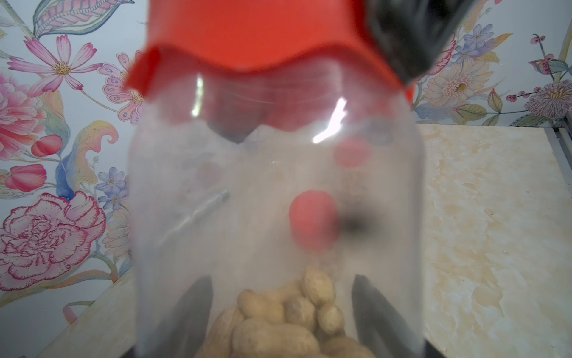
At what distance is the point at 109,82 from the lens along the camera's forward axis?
378 mm

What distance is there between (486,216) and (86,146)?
0.712m

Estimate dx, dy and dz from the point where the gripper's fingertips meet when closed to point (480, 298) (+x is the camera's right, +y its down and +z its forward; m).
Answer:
(0.258, 0.102, 0.167)

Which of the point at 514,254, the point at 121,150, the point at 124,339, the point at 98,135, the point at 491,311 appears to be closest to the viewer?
the point at 491,311

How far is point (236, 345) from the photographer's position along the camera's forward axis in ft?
0.207

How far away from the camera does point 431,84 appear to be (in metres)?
0.572

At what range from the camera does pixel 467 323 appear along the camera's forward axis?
0.248 metres

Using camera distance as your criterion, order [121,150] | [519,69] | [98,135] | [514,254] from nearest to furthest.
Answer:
[514,254]
[98,135]
[121,150]
[519,69]

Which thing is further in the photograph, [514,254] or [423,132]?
[423,132]

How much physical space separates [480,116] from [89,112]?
3.007ft

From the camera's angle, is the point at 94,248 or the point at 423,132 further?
the point at 423,132

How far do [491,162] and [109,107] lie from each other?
772mm

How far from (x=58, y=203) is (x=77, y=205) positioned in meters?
0.023

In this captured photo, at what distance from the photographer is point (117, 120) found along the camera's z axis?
0.395 m

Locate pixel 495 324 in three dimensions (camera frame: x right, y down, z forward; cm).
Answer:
(25.6, 16.9, 24.2)

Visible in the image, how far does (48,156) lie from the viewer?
330 millimetres

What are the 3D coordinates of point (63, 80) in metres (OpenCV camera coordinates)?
(-0.364, -0.145, 0.331)

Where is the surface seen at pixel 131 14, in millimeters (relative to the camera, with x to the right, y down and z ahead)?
(-296, -291, 389)

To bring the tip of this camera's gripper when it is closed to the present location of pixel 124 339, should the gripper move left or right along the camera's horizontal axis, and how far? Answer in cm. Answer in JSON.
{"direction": "left", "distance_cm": 26.5}

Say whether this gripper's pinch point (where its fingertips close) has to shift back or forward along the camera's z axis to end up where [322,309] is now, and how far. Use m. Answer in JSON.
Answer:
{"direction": "back", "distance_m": 0.024}

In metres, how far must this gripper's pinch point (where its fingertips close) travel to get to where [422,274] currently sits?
0.301

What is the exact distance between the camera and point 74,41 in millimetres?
335

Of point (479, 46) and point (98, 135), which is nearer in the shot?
point (98, 135)

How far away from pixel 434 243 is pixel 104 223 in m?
0.611

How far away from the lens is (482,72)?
0.504 m

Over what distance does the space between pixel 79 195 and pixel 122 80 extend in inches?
8.63

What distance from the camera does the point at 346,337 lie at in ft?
0.197
